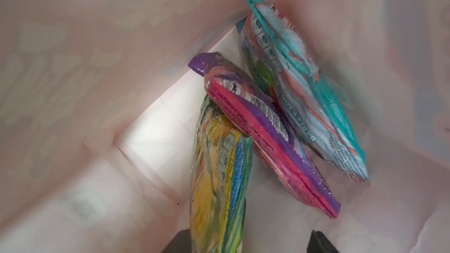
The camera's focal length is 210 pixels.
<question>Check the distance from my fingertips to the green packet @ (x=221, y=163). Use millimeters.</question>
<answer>53</answer>
